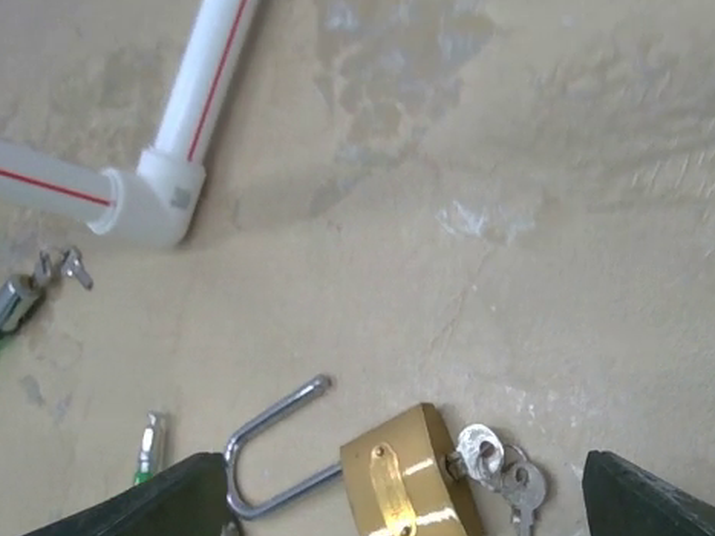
If the gripper moves 20 millimetres in the direction it points, is it still short of the key at (525,481), or not?

Yes.

sideways move needed to align with the brass padlock at (418,522)? Report lengths in mm.

Looks like 5 millimetres to the right.

Tell me whether the jaws would still fall short of the brass padlock at (418,522) once pushed 20 millimetres along their axis.

Yes.

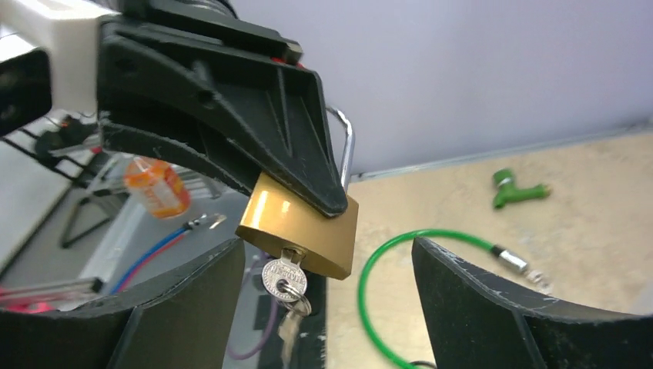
sideways move needed to align with the brass padlock at (282,223)? Report lengths in mm.

Looks like 20 millimetres to the left.

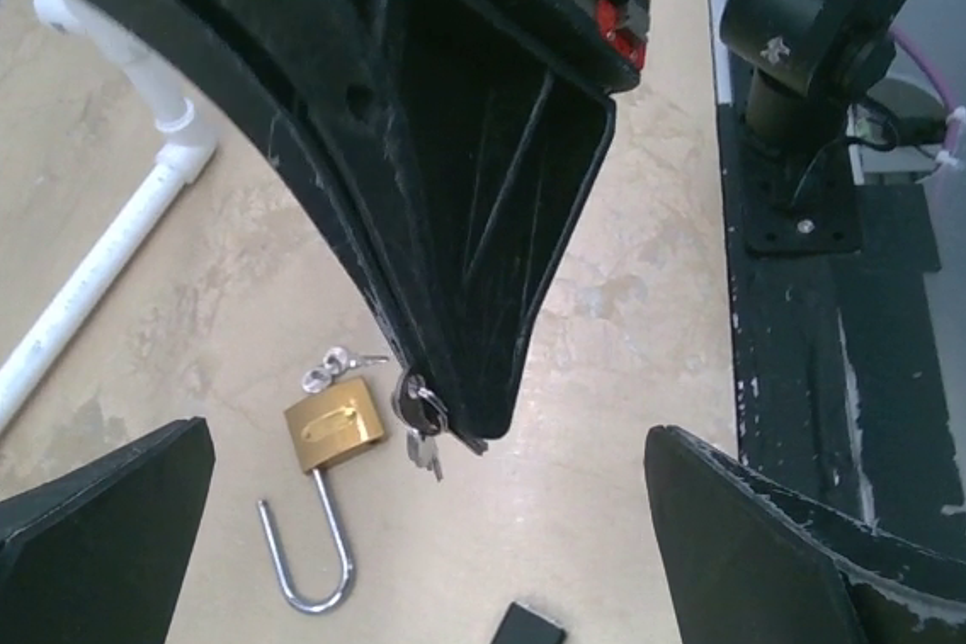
sideways move needed to align with the brass padlock at (334,423)? Report lengths in mm.

Looks like 73 millimetres to the left.

